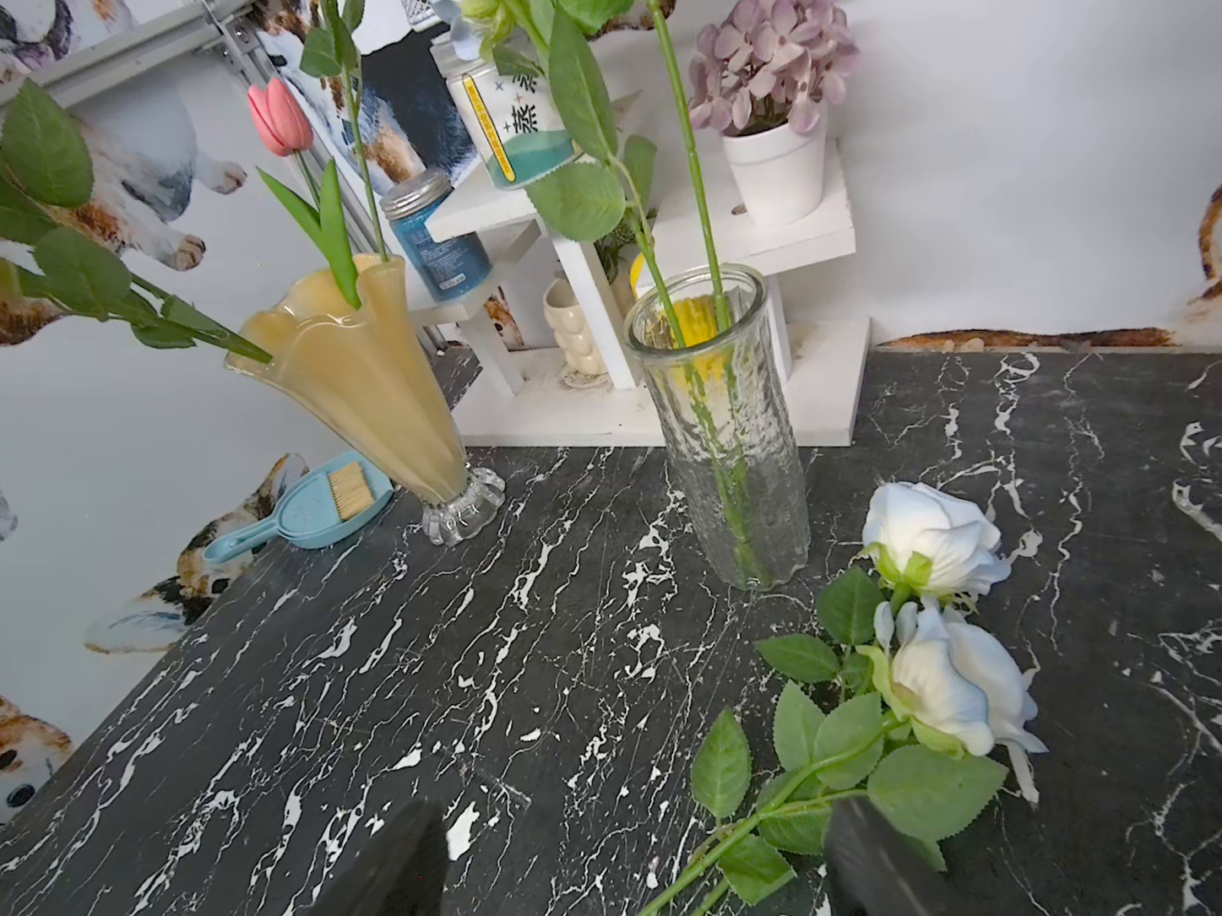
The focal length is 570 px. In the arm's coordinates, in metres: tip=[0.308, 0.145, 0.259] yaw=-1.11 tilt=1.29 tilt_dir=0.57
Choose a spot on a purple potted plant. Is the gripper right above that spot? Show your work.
Purple potted plant: pixel (776, 62)
Where the gripper would land: below the picture
Error right in the picture ~ 0.087 m
Error up in the picture ~ 0.357 m
Picture right, in the arm's axes = (cos(yaw), sin(yaw)) = (cos(-1.11), sin(-1.11)) = (0.445, -0.896)
Picture up, in the arm's axes = (-sin(yaw), cos(yaw)) = (0.896, 0.445)
Move = error right * picture right + error up * picture up = 0.087 * (0.445, -0.896) + 0.357 * (0.896, 0.445) = (0.359, 0.081) m
Target = tip + move = (0.308, 0.145) + (0.359, 0.081) = (0.667, 0.226) m
Length of the move = sqrt(0.359**2 + 0.081**2) = 0.368 m
Lined up (within 0.02 m)? 0.368 >= 0.02, so no
